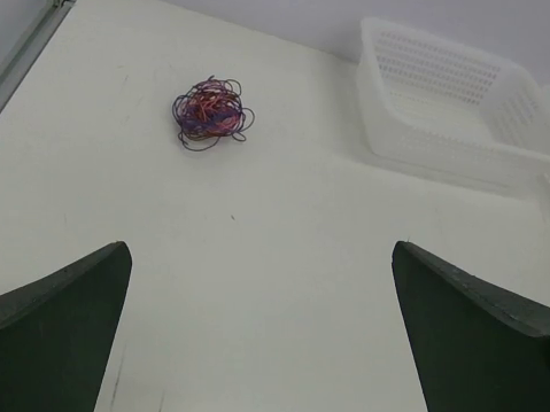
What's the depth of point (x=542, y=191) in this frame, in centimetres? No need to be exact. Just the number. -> 79
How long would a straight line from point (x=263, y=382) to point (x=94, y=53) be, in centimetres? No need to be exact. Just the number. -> 52
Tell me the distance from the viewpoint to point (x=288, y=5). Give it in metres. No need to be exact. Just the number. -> 0.78
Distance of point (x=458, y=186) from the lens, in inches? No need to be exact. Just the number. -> 28
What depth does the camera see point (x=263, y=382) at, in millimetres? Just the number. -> 433
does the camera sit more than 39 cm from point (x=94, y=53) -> yep
